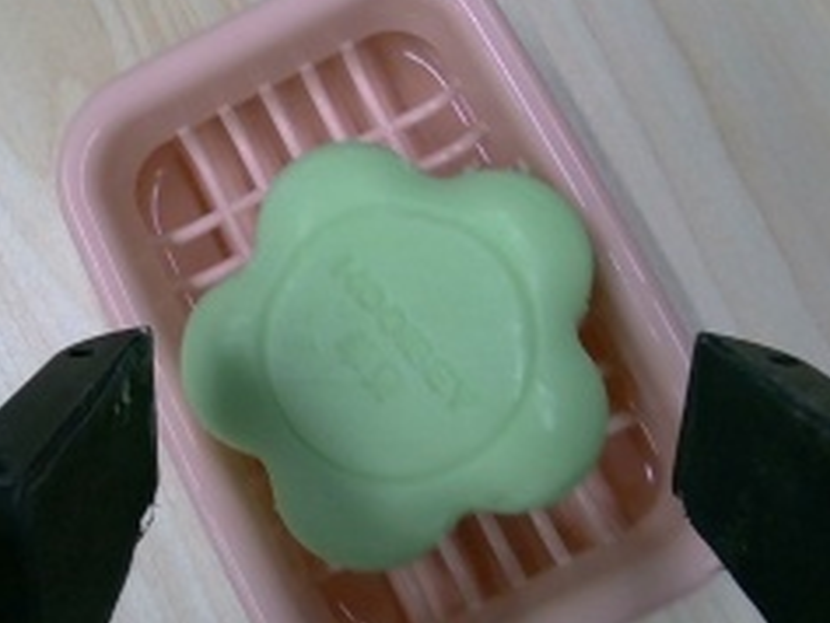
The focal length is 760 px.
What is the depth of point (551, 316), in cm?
10.9
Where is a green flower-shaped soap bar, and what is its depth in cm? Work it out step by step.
Location: (390, 369)
Edges: (204, 418), (588, 265)
Apparent size = sqrt((588 - 204)**2 + (418 - 265)**2) = 413 px
True size ~ 6.1 cm
Distance from the camera = focal length * true size / apparent size = 760 * 6.1 / 413 = 11.2 cm
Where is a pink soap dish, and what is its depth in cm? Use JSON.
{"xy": [376, 57], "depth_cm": 15.5}
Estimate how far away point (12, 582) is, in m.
0.06
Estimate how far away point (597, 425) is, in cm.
10.9
